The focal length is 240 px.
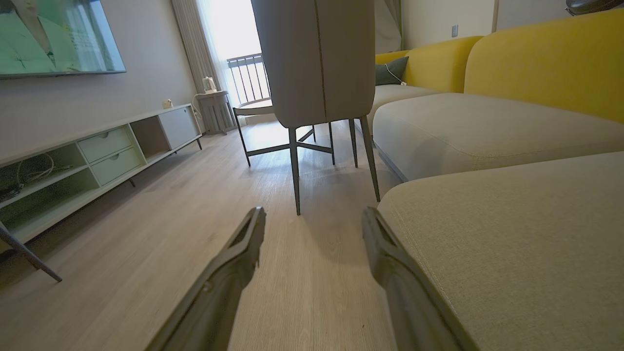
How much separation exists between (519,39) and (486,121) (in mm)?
626

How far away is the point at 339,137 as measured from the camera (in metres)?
2.169

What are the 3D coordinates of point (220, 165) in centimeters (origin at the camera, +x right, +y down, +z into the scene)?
(-77.4, -6.2, 204.3)

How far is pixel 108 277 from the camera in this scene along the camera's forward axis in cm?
94.0

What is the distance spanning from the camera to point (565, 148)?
0.562 metres

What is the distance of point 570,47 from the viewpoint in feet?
2.705

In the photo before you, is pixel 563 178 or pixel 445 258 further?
pixel 563 178

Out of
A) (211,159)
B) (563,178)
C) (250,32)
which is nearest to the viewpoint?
(563,178)

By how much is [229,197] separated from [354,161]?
819 millimetres

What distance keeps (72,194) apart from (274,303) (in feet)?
5.122

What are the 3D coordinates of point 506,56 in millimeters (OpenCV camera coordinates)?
(929, -556, 1118)

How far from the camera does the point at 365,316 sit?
61.9cm

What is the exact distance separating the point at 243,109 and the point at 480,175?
1.383 metres

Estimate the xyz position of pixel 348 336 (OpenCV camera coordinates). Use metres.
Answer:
(0.091, 0.396, 0.580)

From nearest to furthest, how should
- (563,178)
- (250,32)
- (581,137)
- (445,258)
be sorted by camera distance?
(445,258)
(563,178)
(581,137)
(250,32)

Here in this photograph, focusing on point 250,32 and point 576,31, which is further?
point 250,32

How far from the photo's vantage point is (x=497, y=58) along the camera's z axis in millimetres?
1185

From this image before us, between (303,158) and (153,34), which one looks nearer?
(303,158)

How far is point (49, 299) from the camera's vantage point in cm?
86.5

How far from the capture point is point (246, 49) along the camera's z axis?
3424 mm

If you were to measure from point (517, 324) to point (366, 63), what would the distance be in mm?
834

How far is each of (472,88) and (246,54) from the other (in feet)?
9.921

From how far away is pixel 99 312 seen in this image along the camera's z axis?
0.778 meters
